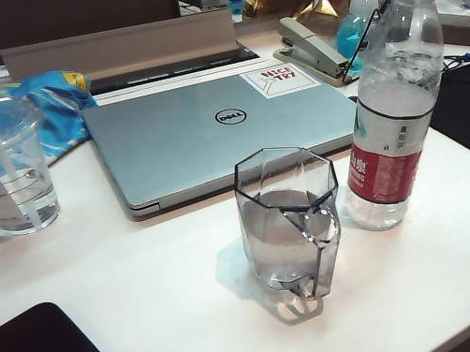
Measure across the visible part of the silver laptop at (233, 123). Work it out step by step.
Actual span ~ 32.0 cm
Edge pixels: (105, 167), (335, 90)
Apparent span = sqrt((335 - 105)**2 + (167 - 90)**2) = 243 px
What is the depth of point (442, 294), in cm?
36.7
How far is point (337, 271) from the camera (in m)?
0.385
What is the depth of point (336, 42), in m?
0.681
